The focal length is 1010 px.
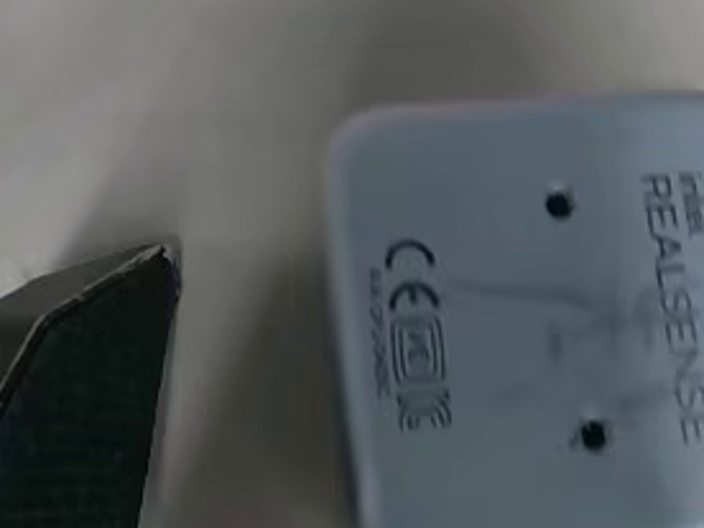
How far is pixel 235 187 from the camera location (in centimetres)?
10.9

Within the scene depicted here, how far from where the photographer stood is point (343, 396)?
8.4cm

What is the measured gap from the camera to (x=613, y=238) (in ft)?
0.29

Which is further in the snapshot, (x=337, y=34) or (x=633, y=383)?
(x=337, y=34)

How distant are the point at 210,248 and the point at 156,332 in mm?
15

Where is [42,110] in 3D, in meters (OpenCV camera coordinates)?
(-0.033, -0.017, 0.111)

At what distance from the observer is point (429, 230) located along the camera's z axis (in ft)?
0.28

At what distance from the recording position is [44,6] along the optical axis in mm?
114

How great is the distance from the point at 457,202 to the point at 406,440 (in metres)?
0.02

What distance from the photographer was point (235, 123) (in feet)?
0.36

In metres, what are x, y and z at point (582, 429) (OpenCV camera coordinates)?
(0.019, 0.014, 0.083)

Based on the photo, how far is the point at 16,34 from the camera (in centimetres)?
11.3

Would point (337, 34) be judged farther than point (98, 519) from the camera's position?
Yes

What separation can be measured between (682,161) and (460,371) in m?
0.03

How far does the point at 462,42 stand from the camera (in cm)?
11.6

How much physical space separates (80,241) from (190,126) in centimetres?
1.7

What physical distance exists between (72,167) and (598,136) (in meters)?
0.06

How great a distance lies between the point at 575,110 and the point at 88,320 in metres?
0.05

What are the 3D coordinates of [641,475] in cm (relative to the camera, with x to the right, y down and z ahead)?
(2.4, 1.7, 8.2)

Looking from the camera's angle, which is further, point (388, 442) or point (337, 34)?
point (337, 34)

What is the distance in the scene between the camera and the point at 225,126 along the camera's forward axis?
4.38 inches
